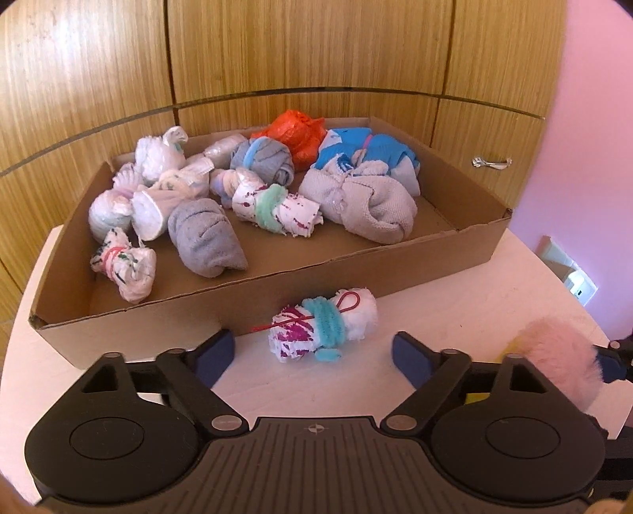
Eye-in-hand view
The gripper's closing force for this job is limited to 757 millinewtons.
> Is it the case that the metal handle at (491, 162) is closer to the camera than point (331, 203)? Answer yes or no.
no
> Guess how far the cardboard box at (277, 283) is from the lens.
13.5 cm
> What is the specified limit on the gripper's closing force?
757 millinewtons
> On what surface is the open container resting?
It is resting on a pale, light-coloured tabletop.
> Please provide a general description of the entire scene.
A shallow cardboard box holding numerous bundled fabric and plastic items in white, grey, orange and blue stands on a pale tabletop. One further bundle, tied with turquoise and red strands, lies in front of the box, and a fluffy pink object is at the right. The dark gripper occupies the foreground, with wood-panelled cabinetry and a pink wall behind.
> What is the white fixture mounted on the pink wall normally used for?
Supplying electrical power
